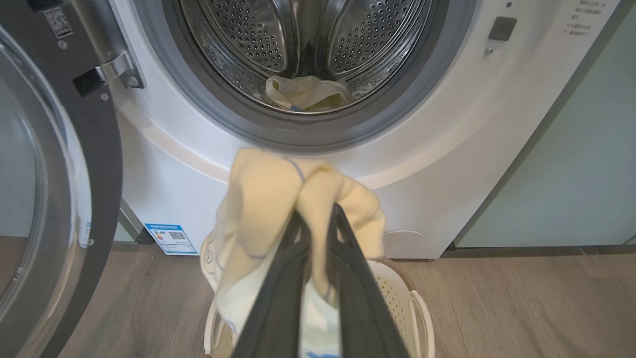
From the camera's viewpoint, is point (553,226) closer in than point (95,160)? Answer in JSON. -> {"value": false}
point (114,51) further from lens than point (163,202)
Answer in JSON. -> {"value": false}
In this image, which is closer: point (156,282) or point (444,229)? Answer in JSON. -> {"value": "point (444,229)"}
Estimate how far from the lens point (512,212) is. Measure in millimetres. Roughly is fine. Answer in JSON. -> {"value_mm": 449}
Could you work out the distance between point (156,282) and point (114,51) (millimetres)? Roughly is fine. Answer in JSON. -> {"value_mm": 489}
